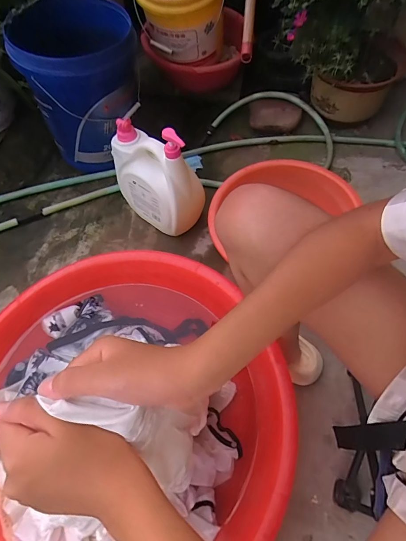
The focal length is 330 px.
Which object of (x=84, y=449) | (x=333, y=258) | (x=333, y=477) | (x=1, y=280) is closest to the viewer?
(x=84, y=449)

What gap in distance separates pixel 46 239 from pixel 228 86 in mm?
746

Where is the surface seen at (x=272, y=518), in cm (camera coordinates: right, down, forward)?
(9.4, 33.3, 46.3)

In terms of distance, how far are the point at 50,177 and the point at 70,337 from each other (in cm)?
61.0

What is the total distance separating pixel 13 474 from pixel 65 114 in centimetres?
85.2

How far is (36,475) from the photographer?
0.734 ft

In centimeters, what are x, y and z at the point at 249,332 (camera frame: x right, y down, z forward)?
(3.7, 4.9, 26.7)

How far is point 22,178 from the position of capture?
39.36 inches

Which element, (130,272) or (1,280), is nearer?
(130,272)

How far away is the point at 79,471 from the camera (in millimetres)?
227

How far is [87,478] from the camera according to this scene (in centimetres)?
22.8

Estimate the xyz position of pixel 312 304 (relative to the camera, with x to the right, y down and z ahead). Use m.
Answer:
(0.097, 0.030, 0.295)

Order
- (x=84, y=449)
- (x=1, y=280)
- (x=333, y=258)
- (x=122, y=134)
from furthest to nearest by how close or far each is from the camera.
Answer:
(x=1, y=280)
(x=122, y=134)
(x=333, y=258)
(x=84, y=449)

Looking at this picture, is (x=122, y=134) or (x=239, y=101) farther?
(x=239, y=101)

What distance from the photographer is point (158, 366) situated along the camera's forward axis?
241 millimetres

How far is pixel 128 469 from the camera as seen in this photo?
239mm

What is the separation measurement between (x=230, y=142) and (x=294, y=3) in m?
0.384

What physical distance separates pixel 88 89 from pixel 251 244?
29.11 inches

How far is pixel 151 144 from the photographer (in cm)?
75.5

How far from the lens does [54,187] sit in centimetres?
100.5

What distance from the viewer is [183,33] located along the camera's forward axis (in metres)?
0.940

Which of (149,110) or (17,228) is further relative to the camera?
(149,110)

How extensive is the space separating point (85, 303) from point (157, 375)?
20.30 inches
